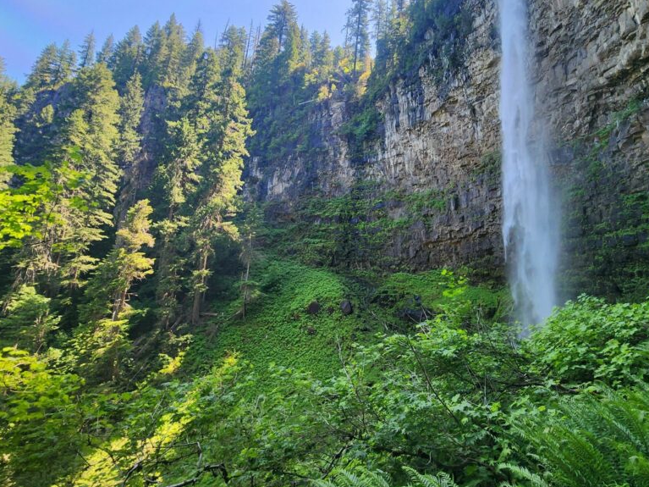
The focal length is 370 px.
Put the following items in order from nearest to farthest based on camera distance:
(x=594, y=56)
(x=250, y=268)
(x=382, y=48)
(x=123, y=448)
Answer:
(x=123, y=448), (x=594, y=56), (x=250, y=268), (x=382, y=48)

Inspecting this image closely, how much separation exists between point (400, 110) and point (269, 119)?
1632 centimetres

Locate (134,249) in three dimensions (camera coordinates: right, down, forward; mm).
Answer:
(-8848, 180, 18377)

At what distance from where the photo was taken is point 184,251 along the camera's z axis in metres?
22.6

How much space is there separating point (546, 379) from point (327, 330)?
14.7m

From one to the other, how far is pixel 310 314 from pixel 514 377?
1576cm

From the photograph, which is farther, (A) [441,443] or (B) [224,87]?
(B) [224,87]

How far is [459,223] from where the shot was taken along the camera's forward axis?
19.7 meters

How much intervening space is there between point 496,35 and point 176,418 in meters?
21.0

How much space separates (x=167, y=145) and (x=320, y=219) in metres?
12.0

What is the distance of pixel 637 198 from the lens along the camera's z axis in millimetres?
11032

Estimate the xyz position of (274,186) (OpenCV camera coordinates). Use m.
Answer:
(-4.20, -5.09, 32.33)

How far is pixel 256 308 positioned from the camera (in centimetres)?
2062

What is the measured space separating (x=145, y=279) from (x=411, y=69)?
68.6 feet

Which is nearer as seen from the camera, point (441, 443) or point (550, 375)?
point (441, 443)

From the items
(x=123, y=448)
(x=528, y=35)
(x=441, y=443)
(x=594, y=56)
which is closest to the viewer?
(x=441, y=443)

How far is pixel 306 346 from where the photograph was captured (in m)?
17.3

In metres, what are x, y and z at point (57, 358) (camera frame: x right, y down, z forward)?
(-8.05, 3.43, 12.33)

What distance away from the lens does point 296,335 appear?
59.8 feet

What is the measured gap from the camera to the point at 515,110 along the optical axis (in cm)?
1625

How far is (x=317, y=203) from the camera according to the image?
2875 cm

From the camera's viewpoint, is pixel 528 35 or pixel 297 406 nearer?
pixel 297 406

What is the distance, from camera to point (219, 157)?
22.7 metres
